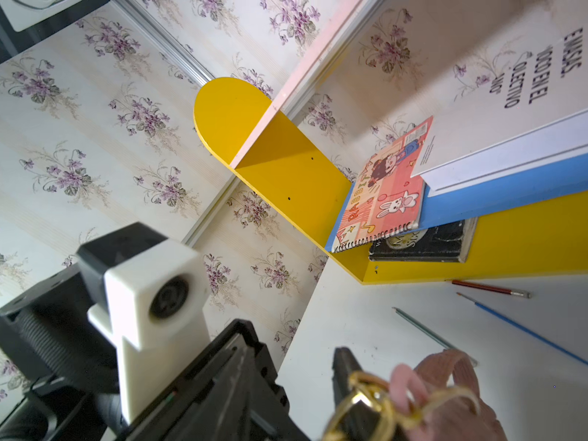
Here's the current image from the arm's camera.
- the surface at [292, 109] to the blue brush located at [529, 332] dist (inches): 24.1
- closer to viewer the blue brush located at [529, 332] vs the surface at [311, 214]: blue brush located at [529, 332]
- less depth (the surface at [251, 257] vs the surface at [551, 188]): surface at [551, 188]
